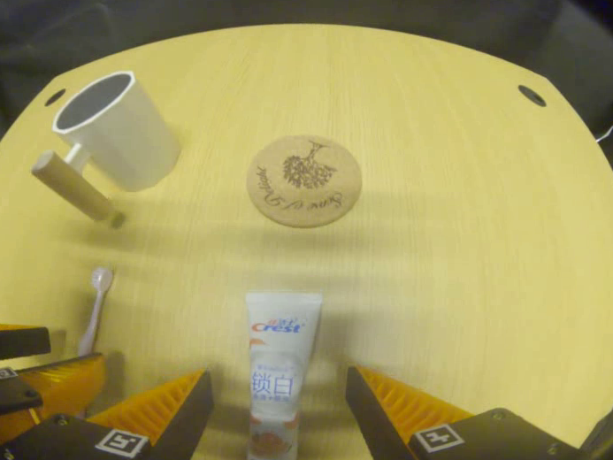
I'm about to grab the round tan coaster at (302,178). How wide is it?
9.0 cm
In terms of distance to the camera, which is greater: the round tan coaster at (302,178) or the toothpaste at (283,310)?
the round tan coaster
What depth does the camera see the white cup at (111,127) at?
14.9 cm
